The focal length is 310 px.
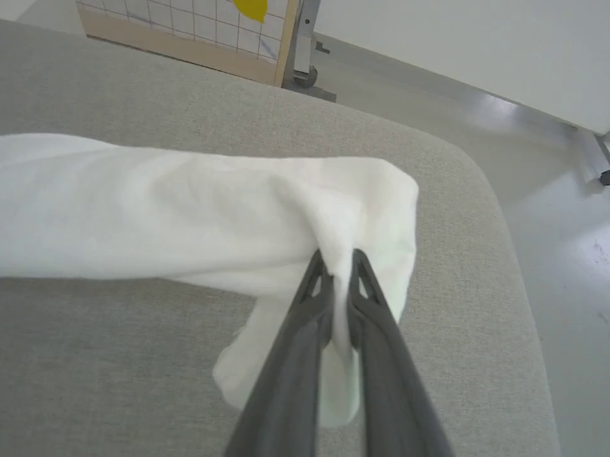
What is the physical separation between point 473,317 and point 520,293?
0.234 ft

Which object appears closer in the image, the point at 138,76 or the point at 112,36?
the point at 138,76

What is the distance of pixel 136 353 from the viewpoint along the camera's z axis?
171 mm

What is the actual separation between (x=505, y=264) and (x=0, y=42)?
49.0cm

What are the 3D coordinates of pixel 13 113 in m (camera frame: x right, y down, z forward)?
(-0.203, -0.080, 0.221)

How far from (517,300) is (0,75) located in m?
0.47

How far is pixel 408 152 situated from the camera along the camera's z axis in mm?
326

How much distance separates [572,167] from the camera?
102.6cm

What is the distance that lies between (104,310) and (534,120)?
4.601 feet

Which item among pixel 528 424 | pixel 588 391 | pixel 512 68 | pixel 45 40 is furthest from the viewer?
pixel 512 68

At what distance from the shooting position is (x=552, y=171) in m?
0.99

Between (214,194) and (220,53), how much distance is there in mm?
762

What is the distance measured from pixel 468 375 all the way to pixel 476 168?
242mm

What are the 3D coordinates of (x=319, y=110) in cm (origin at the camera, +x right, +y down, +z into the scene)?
(1.5, -11.9, 31.3)

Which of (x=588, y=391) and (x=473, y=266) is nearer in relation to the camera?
(x=473, y=266)

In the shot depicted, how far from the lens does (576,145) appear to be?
1096 millimetres

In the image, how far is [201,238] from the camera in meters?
0.14

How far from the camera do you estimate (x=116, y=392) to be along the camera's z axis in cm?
16.1

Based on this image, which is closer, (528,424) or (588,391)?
(528,424)

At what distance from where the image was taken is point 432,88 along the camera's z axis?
102.6 cm

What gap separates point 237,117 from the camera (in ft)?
0.90

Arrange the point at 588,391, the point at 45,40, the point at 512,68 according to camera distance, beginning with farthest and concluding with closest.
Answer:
the point at 512,68 > the point at 588,391 > the point at 45,40

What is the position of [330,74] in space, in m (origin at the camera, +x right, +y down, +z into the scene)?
(0.075, -0.465, 0.934)
